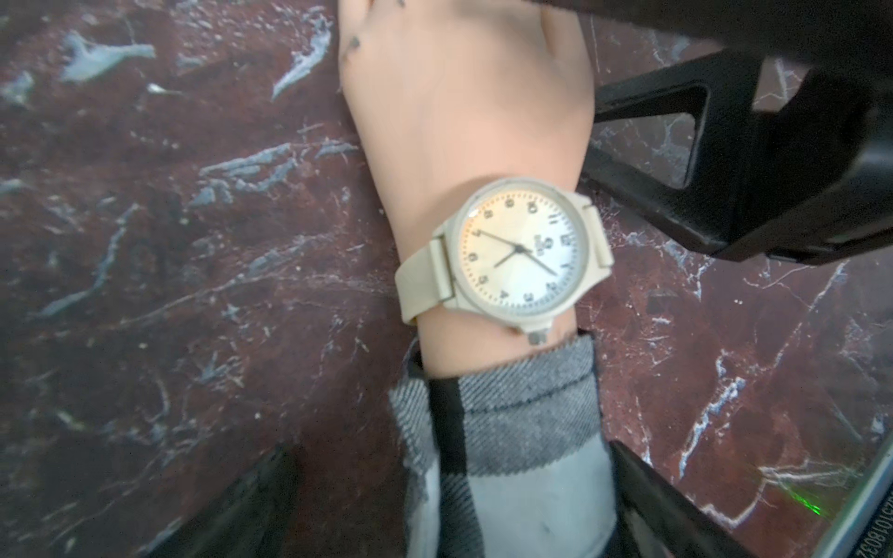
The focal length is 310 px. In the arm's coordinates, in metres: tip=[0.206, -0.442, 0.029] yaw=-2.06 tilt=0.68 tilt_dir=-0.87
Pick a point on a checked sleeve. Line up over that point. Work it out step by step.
Checked sleeve: at (507, 434)
Where the gripper would land: (444, 455)
Offset right in the image ≈ 0.007 m
Offset up in the image ≈ 0.012 m
Image right, in the arm's axes = (cos(yaw), sin(yaw)) = (cos(-2.06), sin(-2.06)) = (-0.470, -0.883)
Image up, in the arm's axes = (-sin(yaw), cos(yaw)) = (0.883, -0.470)
Move = offset right * image right + offset up * image up = 0.007 * (-0.470, -0.883) + 0.012 * (0.883, -0.470) = (0.007, -0.012) m
Goal = tip + move = (0.206, -0.442) + (0.007, -0.012) = (0.213, -0.454) m
Distance to move = sqrt(0.007^2 + (-0.012)^2) = 0.014 m
Lined up to begin with (within 0.02 m)? 0.014 < 0.02, so yes
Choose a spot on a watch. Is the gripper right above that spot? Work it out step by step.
Watch: at (513, 256)
Where the gripper would land: (444, 455)
Offset right in the image ≈ 0.008 m
Offset up in the image ≈ 0.051 m
Image right, in the arm's axes = (cos(yaw), sin(yaw)) = (cos(-2.06), sin(-2.06)) = (-0.470, -0.883)
Image up, in the arm's axes = (-sin(yaw), cos(yaw)) = (0.883, -0.470)
Move = offset right * image right + offset up * image up = 0.008 * (-0.470, -0.883) + 0.051 * (0.883, -0.470) = (0.041, -0.031) m
Goal = tip + move = (0.206, -0.442) + (0.041, -0.031) = (0.247, -0.473) m
Distance to move = sqrt(0.041^2 + (-0.031)^2) = 0.051 m
Lined up (within 0.02 m)? 0.051 >= 0.02, so no
